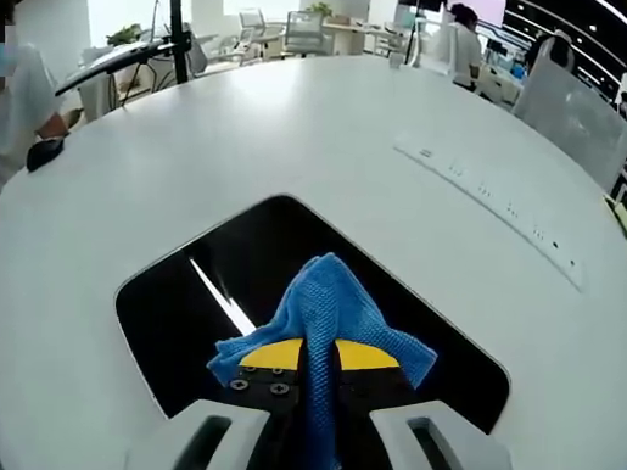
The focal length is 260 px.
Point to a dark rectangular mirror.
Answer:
(206,294)

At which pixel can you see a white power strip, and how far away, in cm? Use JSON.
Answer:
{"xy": [486, 200], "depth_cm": 24.5}

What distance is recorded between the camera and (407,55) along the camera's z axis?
9.478 feet

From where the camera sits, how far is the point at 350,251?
0.180 m

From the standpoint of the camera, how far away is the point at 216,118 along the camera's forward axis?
1.041ft

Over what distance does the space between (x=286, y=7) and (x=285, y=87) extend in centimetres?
463.5

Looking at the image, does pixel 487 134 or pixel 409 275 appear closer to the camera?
pixel 409 275

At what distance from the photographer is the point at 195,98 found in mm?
381

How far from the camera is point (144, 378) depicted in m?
0.108

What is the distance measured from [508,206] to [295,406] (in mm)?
311

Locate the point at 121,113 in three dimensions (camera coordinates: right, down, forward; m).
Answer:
(-0.377, -0.236, 0.358)

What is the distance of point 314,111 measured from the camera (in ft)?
1.134

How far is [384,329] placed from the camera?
11.8 cm

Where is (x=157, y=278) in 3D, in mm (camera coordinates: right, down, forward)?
(-106, 31, 152)

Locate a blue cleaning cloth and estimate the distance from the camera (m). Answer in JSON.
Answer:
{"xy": [322, 306], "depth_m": 0.123}

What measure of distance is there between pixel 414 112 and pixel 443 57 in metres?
1.658

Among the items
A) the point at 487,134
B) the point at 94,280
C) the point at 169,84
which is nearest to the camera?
the point at 94,280

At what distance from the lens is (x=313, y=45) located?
8.584ft

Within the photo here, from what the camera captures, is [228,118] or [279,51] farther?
[279,51]

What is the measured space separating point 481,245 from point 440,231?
4.6 centimetres
